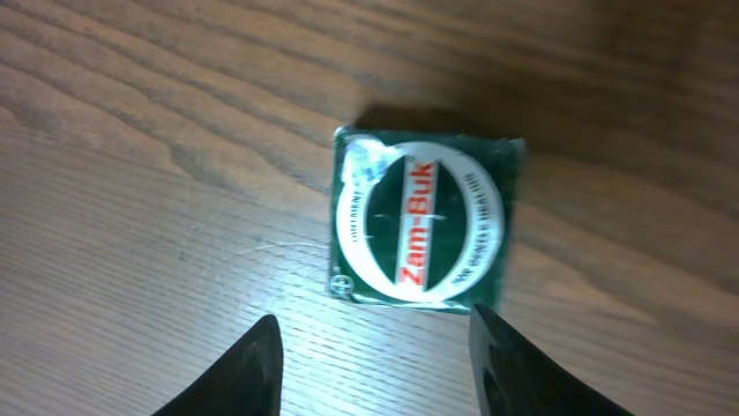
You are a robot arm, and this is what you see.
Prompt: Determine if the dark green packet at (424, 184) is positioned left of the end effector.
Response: no

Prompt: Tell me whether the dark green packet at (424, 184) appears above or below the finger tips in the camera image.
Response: above

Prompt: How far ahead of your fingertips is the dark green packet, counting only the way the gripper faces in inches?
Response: 1.6

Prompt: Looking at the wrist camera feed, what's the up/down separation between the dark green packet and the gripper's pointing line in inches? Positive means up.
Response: +1.1

